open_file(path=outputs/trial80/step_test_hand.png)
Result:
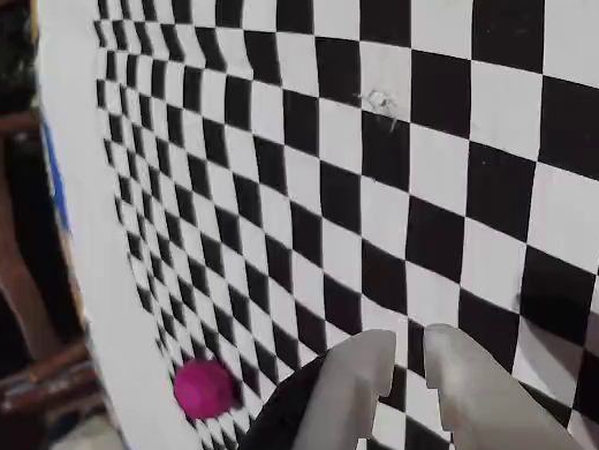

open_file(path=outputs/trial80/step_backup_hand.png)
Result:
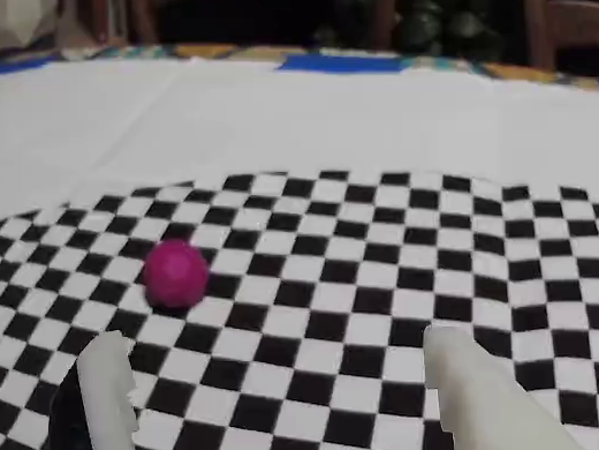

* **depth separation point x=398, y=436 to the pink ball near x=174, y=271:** 5 cm
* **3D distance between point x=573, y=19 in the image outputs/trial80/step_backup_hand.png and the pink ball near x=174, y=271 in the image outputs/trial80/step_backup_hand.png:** 52 cm
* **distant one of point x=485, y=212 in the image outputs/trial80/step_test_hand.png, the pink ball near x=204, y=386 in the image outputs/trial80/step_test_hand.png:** The pink ball near x=204, y=386 in the image outputs/trial80/step_test_hand.png
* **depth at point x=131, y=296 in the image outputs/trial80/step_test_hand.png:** 44 cm
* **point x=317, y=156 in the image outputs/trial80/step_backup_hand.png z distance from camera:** 44 cm
